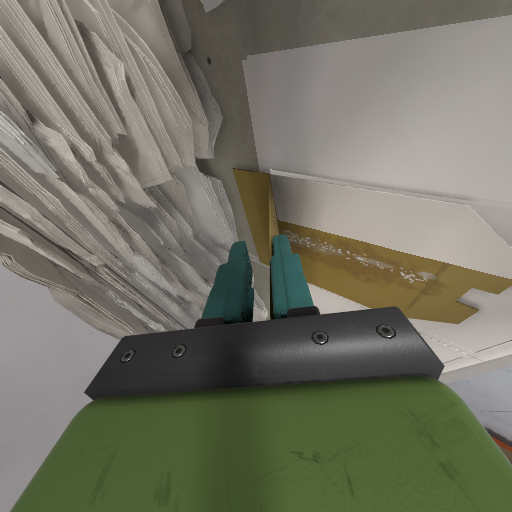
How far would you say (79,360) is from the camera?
45.8 cm

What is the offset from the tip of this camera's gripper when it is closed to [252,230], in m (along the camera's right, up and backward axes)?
(-0.010, 0.036, -0.140)

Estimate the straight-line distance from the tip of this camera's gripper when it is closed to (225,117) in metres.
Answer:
0.14

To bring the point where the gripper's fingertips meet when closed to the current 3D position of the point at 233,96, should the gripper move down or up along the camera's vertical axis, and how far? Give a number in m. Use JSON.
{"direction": "up", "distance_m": 0.131}

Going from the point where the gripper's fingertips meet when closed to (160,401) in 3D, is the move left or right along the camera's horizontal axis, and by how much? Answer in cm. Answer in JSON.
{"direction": "left", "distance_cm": 2.9}

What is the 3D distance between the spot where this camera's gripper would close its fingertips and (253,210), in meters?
0.12

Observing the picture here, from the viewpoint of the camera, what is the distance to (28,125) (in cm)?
14.2

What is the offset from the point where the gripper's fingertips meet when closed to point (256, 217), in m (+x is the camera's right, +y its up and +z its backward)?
(-0.004, 0.049, -0.111)

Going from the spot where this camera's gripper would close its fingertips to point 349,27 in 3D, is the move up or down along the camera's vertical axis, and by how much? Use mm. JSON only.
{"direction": "up", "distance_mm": 118}

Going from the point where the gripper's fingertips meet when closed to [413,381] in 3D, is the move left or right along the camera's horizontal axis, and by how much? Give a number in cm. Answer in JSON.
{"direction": "right", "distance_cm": 3.0}

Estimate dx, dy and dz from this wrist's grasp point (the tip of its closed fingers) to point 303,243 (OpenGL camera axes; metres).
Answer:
(0.054, 0.014, -0.096)

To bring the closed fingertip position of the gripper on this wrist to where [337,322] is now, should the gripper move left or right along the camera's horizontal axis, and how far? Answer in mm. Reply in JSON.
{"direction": "right", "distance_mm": 20}

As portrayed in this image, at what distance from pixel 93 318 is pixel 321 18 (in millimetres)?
380

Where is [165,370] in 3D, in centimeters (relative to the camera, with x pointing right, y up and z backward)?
(-2.6, -3.3, -5.8)

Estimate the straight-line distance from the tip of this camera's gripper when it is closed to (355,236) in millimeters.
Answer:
103

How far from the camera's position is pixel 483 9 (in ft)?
0.27

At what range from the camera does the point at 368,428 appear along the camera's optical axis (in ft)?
0.13

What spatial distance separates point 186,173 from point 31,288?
1.158 ft

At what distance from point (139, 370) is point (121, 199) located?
0.19 m

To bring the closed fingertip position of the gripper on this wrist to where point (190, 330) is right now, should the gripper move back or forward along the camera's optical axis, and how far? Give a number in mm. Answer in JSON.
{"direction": "back", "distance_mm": 84}
